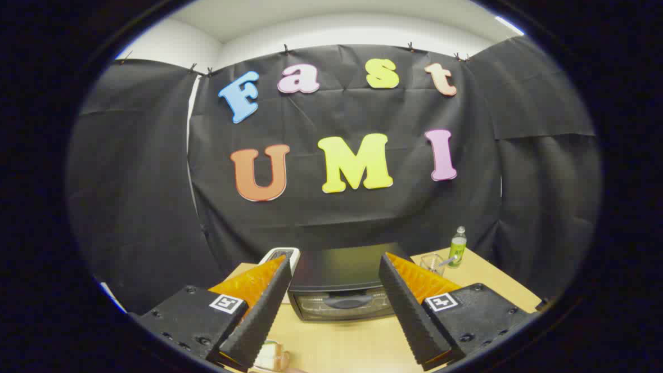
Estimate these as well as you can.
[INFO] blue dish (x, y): not in this picture
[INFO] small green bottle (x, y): (458,246)
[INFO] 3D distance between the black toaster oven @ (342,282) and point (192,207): 91.4 centimeters
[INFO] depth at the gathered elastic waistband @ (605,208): not in view
